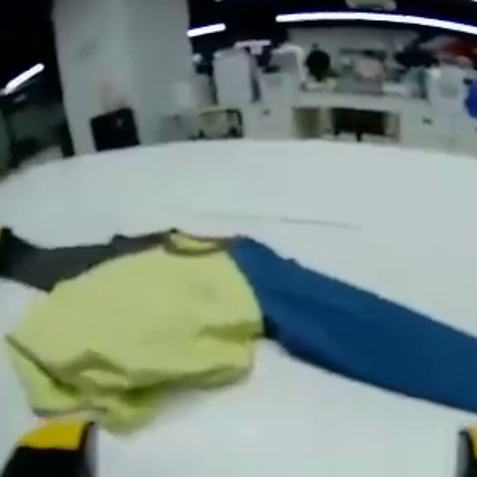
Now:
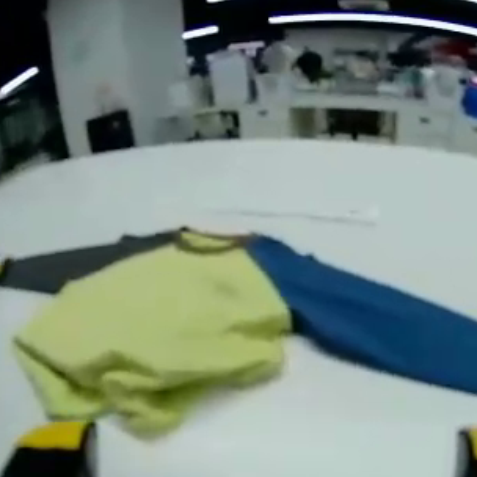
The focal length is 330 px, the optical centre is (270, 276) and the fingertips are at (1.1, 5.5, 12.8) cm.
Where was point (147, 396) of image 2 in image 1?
[120, 394]
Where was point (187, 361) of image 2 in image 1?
[160, 362]
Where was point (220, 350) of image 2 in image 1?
[192, 352]
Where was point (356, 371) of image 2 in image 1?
[323, 376]
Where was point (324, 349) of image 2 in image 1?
[292, 354]
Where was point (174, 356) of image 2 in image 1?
[148, 357]
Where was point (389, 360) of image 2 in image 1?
[361, 367]
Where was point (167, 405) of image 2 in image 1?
[138, 403]
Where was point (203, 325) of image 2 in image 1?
[179, 327]
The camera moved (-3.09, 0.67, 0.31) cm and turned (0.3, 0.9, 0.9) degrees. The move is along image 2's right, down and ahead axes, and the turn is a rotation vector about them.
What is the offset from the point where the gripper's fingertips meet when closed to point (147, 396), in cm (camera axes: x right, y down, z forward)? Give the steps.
Same point in image 1: (120, 394)
Lens distortion: too large to triangulate
Depth by eye ≈ 25.3 cm
Right of the camera ≈ -10.5 cm
Down from the camera ≈ 10.2 cm
Offset = (right, down, depth) - fingertips = (-10.5, 10.2, 25.3) - (1.1, 5.5, 12.8) = (-11.6, 4.7, 12.5) cm
Would the fingertips close on that exact spot? no
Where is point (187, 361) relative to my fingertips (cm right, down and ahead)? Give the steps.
Same point in image 1: (160, 362)
Lens distortion: too large to triangulate
Depth by eye ≈ 27.0 cm
Right of the camera ≈ -7.1 cm
Down from the camera ≈ 7.3 cm
Offset = (right, down, depth) - fingertips = (-7.1, 7.3, 27.0) - (1.1, 5.5, 12.8) = (-8.2, 1.8, 14.2) cm
Would the fingertips close on that exact spot? no
